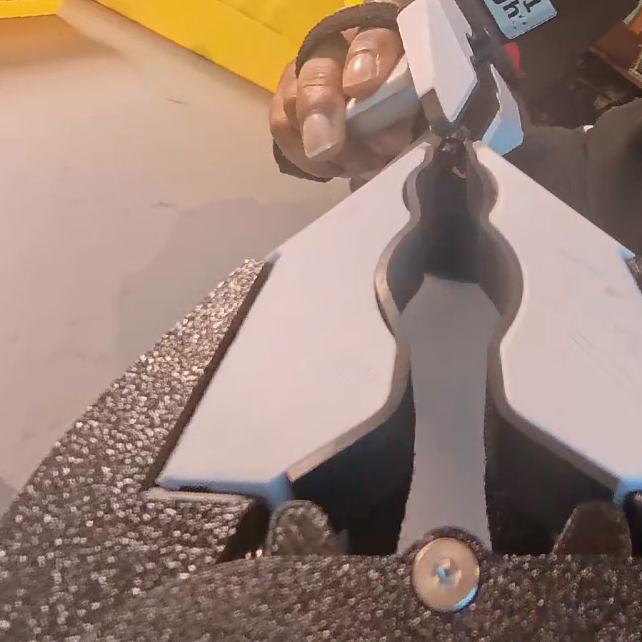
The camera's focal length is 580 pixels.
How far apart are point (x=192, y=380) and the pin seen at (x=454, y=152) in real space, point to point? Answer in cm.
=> 8.3
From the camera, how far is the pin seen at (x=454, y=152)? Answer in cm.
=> 13.2
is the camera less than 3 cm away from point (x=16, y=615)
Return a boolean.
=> False
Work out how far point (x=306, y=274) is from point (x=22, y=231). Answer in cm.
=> 20.9
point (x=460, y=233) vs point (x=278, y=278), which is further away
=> point (x=460, y=233)
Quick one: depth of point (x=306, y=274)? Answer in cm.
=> 9.7
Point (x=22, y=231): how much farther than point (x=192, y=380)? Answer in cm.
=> 18.4
